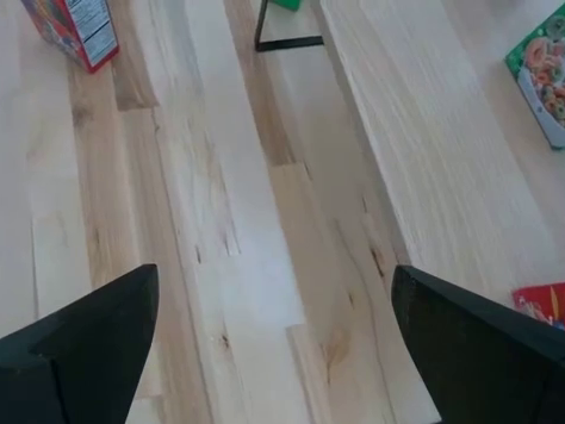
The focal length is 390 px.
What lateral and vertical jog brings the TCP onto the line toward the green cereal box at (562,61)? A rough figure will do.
About 18 centimetres to the right and 6 centimetres up.
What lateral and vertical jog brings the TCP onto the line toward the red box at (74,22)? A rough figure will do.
About 15 centimetres to the left and 10 centimetres up.
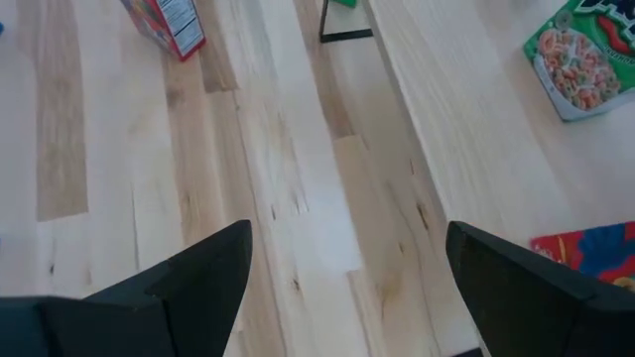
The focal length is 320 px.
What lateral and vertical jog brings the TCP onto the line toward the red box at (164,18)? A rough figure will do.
About 17 centimetres to the left and 10 centimetres up.
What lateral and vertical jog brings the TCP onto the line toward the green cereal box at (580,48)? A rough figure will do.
About 17 centimetres to the right and 6 centimetres up.
